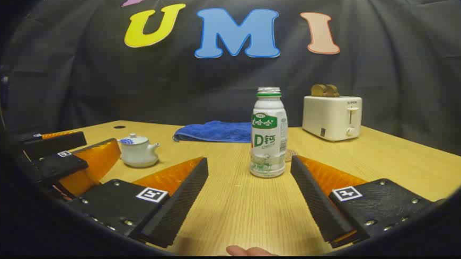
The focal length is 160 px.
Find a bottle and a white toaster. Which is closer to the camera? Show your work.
Bottle: at (268, 133), depth ≈ 25.2 cm
White toaster: at (332, 116), depth ≈ 41.8 cm
Depths: 25.2 < 41.8
Closer to the camera: bottle
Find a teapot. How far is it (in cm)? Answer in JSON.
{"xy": [139, 151], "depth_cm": 25.3}
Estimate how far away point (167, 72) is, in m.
0.656
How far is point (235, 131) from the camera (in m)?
0.497
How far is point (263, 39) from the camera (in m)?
0.615
